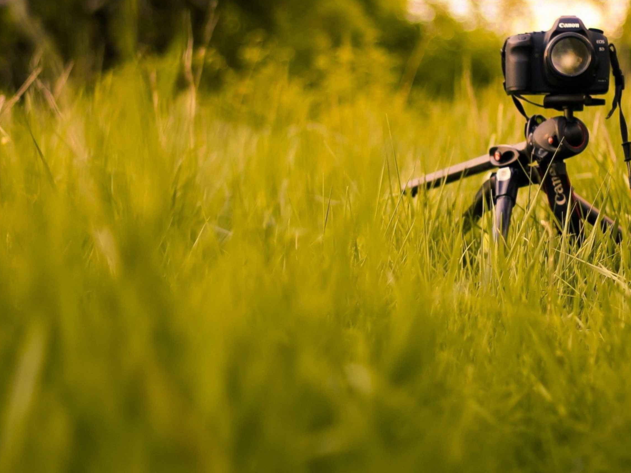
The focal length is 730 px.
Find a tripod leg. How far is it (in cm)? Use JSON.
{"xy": [563, 200], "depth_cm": 103.1}
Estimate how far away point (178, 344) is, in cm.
58.0
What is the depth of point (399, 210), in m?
0.99
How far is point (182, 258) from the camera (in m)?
0.86
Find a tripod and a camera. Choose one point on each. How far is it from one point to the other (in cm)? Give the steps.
Tripod: pixel (538, 173), depth ≈ 103.8 cm
Camera: pixel (557, 61), depth ≈ 100.5 cm
Gap in the image plane ≈ 15.6 cm
Depth gap = 103.8 − 100.5 = 3.3 cm
Straight-line distance = √(gap in the image plane² + depth gap²) = √(15.6² + 3.3²) = 15.9 cm
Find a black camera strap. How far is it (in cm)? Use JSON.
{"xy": [626, 146], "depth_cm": 98.9}
